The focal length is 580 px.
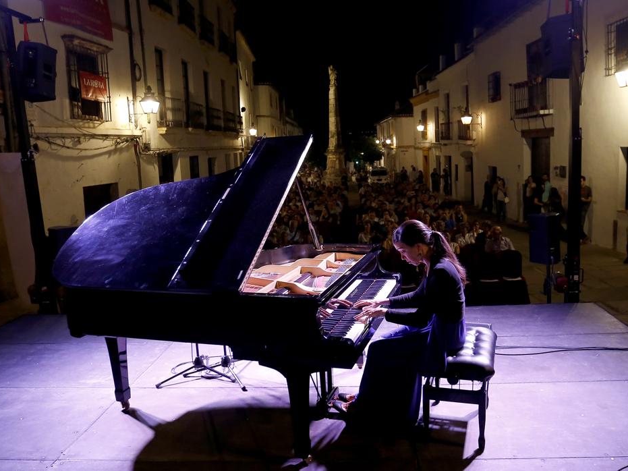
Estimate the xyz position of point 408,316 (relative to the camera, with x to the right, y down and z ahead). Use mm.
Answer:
(580, 494, 3524)

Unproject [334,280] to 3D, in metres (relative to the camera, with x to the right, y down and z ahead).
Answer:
(0.14, 0.29, 3.79)

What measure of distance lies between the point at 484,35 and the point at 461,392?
16.8m

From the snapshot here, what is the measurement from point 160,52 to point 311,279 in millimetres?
12320

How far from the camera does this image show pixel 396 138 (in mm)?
38855

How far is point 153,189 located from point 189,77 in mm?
13581

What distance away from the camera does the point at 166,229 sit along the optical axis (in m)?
4.07

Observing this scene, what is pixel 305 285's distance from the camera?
458cm

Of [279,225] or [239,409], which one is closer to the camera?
[239,409]

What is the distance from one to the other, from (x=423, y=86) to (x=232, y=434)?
30.7 meters

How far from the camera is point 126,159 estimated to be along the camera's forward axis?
12709 millimetres

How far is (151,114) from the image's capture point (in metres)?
13.6

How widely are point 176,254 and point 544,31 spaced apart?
505 centimetres

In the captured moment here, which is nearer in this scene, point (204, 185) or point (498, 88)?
point (204, 185)

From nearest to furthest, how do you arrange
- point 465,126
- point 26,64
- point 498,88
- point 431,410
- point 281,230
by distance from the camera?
point 431,410 < point 26,64 < point 281,230 < point 498,88 < point 465,126

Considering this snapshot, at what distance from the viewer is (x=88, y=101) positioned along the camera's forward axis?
36.8ft

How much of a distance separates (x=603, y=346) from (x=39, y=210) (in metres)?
6.33

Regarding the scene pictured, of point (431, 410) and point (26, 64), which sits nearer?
point (431, 410)

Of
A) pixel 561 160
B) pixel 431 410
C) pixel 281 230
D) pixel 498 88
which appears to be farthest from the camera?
pixel 498 88

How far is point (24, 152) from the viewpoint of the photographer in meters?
6.84

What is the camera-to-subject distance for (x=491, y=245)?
7.86 meters

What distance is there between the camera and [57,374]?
514 centimetres

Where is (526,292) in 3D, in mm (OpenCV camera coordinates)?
(2509, 674, 6747)
